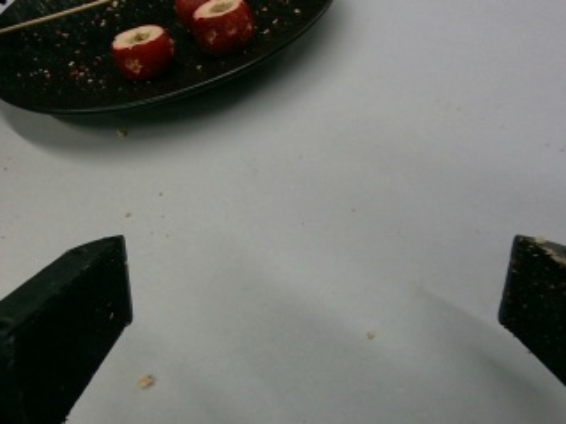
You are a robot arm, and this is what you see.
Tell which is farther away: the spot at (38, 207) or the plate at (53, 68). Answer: The plate at (53, 68).
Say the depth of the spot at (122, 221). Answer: Roughly 15 cm from the viewpoint.
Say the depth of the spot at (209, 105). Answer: Approximately 19 cm.
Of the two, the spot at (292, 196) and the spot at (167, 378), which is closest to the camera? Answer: The spot at (167, 378) is nearer.
